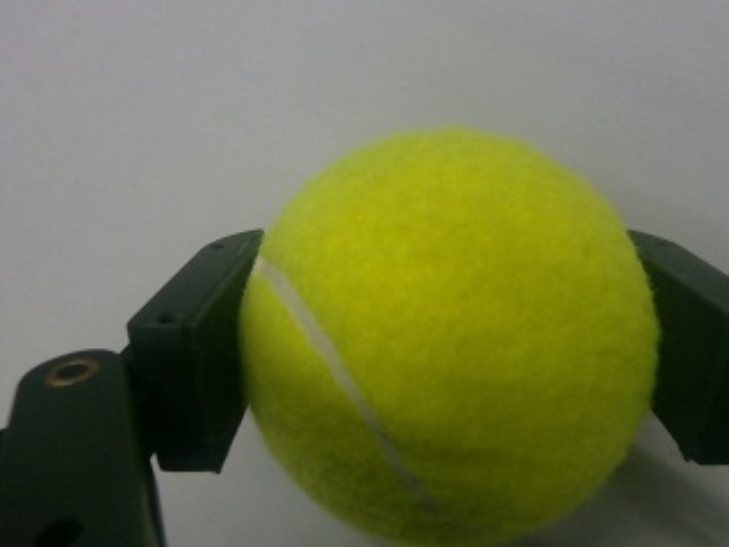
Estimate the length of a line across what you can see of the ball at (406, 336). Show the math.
True size ≈ 6.4 cm
Edges: (242, 336), (657, 336)
Size in pixels = 657 - 242 = 415 px
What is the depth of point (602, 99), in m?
0.131
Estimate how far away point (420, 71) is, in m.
0.146
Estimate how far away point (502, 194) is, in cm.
7.1
